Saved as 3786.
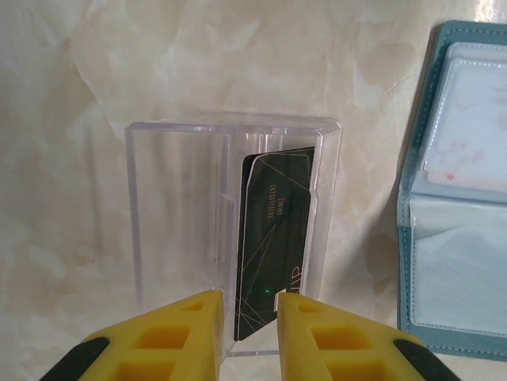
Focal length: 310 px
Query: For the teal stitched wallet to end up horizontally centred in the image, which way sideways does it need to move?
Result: left
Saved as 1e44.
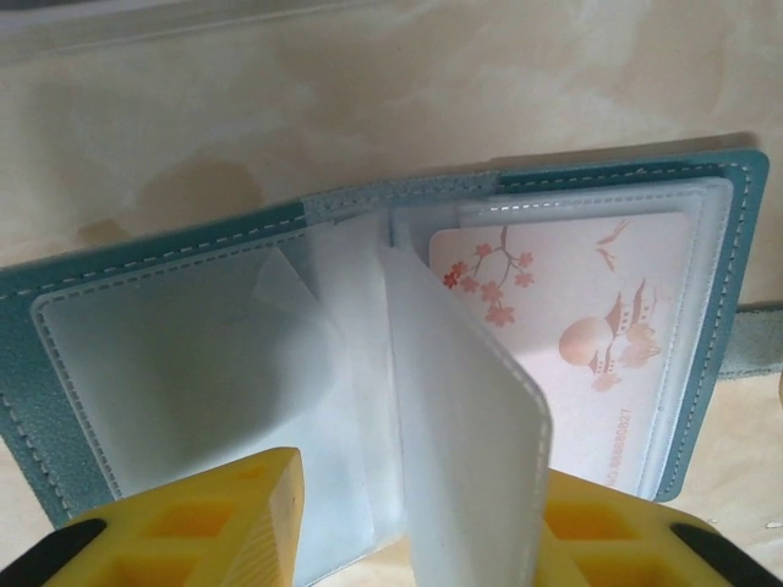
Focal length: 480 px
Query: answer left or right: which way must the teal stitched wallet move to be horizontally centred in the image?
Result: right
